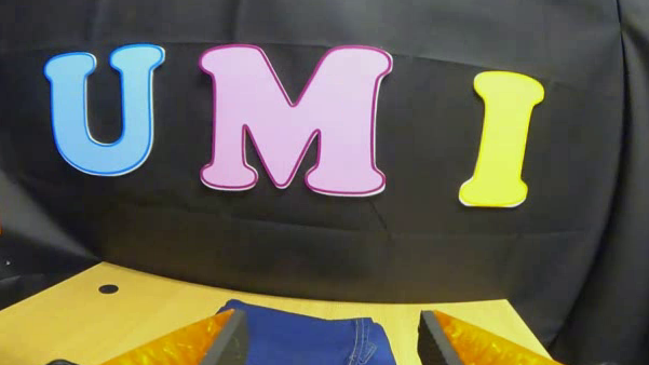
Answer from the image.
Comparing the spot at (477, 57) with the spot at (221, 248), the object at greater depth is the spot at (221, 248).
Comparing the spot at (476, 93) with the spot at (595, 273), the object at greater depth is the spot at (595, 273).
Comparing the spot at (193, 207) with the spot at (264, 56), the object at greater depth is the spot at (193, 207).
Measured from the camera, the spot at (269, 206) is 68.9 cm away.
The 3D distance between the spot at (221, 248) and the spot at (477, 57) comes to 69.8 cm.
